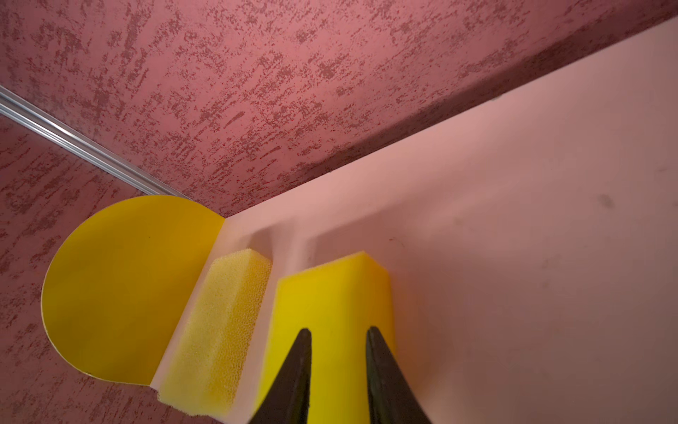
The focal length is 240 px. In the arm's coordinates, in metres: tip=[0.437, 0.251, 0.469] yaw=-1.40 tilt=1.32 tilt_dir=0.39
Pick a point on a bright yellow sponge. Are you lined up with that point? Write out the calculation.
Bright yellow sponge: at (330, 290)
Going straight down, the gripper lands at: (352, 350)
Offset right in the picture ~ -0.010 m
Offset up in the picture ~ 0.028 m
Picture right, in the arm's axes = (cos(yaw), sin(yaw)) = (cos(-1.40), sin(-1.40)) = (0.170, -0.985)
Picture up, in the arm's axes = (-sin(yaw), cos(yaw)) = (0.985, 0.170)
Move = offset right * picture right + offset up * picture up = -0.010 * (0.170, -0.985) + 0.028 * (0.985, 0.170) = (0.026, 0.015) m
Goal = tip + move = (0.437, 0.251) + (0.026, 0.015) = (0.463, 0.266) m
Length of the move = sqrt(0.026**2 + 0.015**2) = 0.030 m
Lined up (within 0.02 m)? 0.030 >= 0.02, so no
